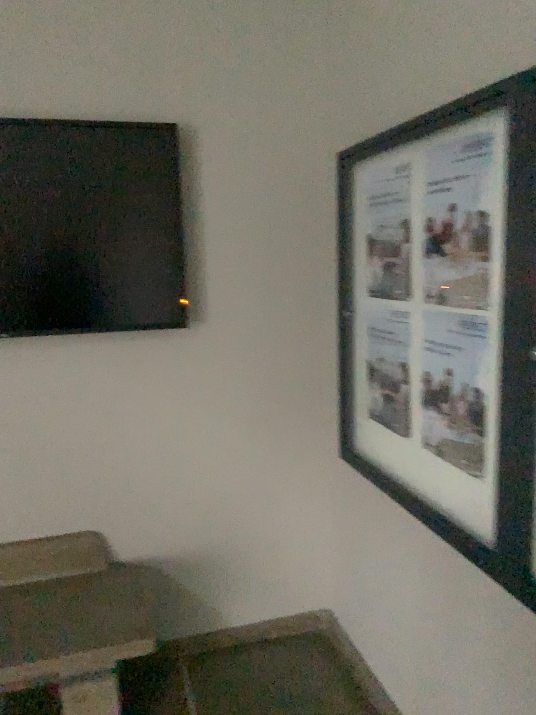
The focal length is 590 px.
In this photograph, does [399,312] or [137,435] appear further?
[137,435]

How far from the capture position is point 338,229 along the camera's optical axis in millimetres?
2346

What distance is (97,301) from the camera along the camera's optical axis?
2129 mm

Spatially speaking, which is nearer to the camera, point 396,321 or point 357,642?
point 396,321

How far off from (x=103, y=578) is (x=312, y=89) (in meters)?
2.03

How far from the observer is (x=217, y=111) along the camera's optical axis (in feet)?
7.32

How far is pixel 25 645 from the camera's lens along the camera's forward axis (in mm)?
1871

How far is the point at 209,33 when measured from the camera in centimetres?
218

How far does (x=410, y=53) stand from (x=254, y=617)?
2.25 meters

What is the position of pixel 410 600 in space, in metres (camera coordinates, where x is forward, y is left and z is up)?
(1.93, -0.47, -0.81)

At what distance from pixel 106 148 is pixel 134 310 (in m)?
0.57

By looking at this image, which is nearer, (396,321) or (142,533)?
(396,321)

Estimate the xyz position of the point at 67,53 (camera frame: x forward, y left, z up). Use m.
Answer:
(2.06, 0.69, 1.03)

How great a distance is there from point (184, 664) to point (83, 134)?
6.78 feet

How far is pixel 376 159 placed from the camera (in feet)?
6.30

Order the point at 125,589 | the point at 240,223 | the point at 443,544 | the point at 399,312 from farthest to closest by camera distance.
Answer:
the point at 240,223, the point at 125,589, the point at 399,312, the point at 443,544

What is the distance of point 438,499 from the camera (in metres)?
1.73

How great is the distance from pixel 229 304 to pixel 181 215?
39cm

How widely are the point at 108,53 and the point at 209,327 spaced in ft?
3.42

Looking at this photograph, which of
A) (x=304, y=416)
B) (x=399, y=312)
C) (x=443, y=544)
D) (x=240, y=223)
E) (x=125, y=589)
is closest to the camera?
(x=443, y=544)

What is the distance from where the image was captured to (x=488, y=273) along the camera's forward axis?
1420mm

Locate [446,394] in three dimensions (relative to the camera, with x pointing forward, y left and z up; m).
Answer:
(1.64, -0.50, -0.12)

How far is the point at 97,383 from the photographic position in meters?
2.26
